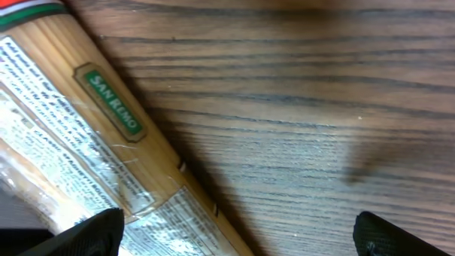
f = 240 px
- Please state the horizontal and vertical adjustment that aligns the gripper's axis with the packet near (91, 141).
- 6.1cm left, then 2.6cm up
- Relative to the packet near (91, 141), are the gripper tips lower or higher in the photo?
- lower
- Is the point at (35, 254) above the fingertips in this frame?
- no
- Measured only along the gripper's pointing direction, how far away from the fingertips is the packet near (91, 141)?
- approximately 1.7cm
